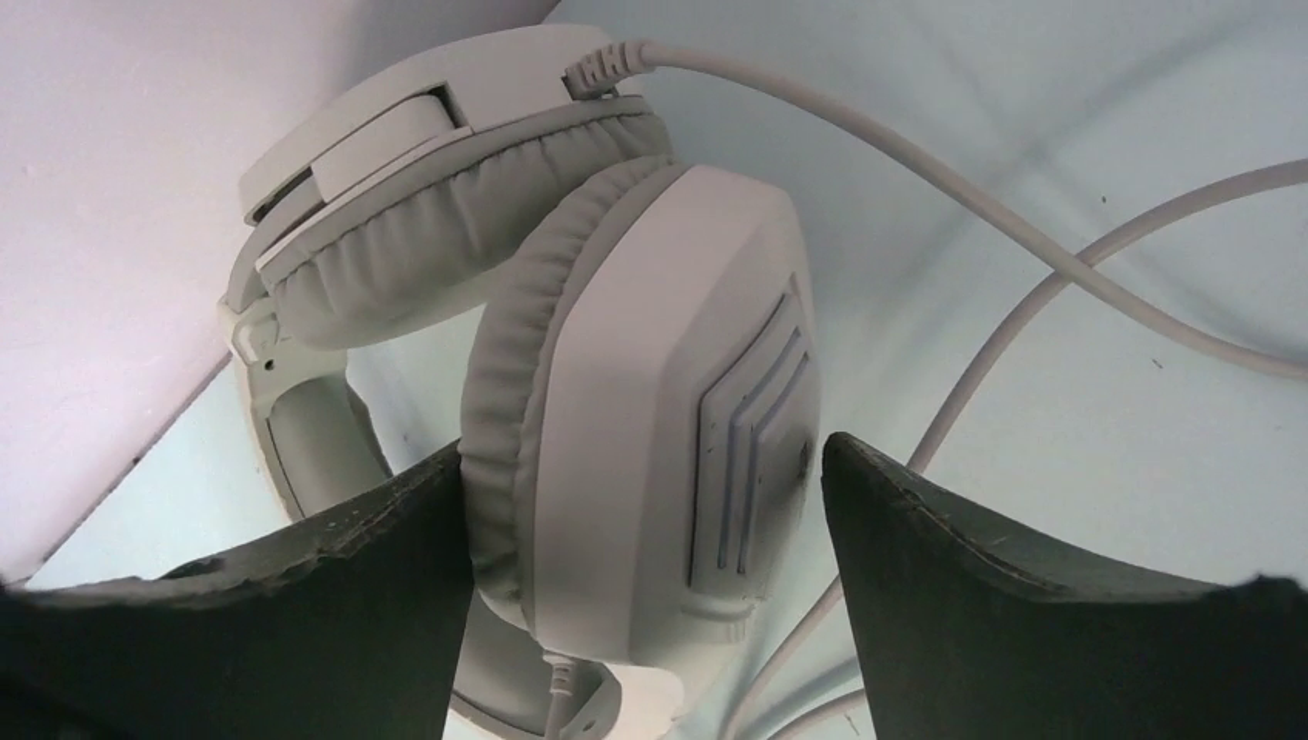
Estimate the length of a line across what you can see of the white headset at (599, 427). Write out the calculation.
Actual span: about 12.8 cm
Edges: (329, 106), (753, 610)
Span in the image = sqrt((753 - 329)^2 + (610 - 106)^2) = 659 px
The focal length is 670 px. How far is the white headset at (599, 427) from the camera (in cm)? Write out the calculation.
Distance = focal length * actual span / span in the image = 670 * 12.8 / 659 = 13.0 cm
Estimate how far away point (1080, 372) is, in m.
0.155
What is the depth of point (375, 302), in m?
0.131
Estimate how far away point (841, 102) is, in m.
0.172
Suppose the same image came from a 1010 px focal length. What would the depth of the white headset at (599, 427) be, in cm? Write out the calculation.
Distance = focal length * actual span / span in the image = 1010 * 12.8 / 659 = 19.6 cm
